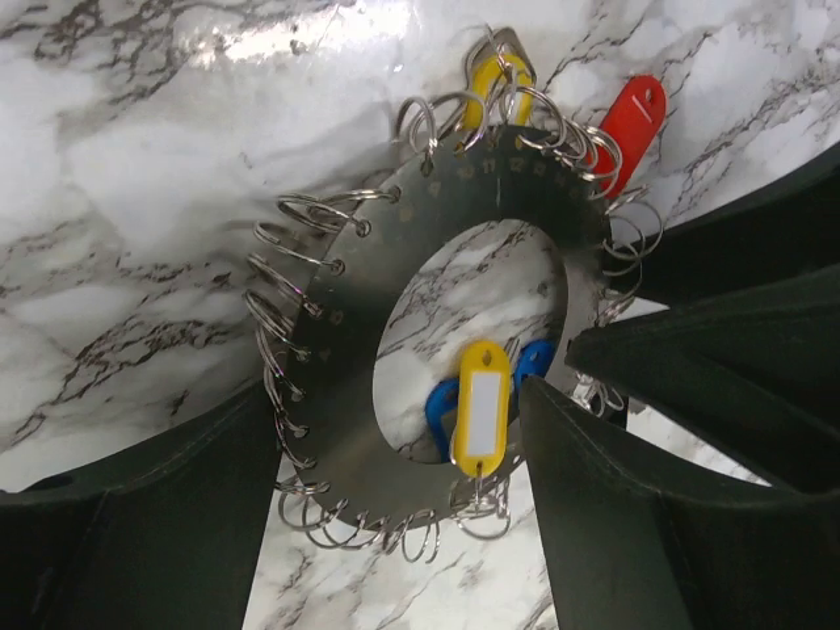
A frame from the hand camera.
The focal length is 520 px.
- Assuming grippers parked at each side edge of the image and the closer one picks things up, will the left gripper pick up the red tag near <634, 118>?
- no
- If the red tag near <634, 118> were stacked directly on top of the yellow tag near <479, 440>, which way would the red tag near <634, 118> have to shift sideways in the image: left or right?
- left
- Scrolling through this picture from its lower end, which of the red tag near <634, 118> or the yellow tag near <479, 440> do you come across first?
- the yellow tag
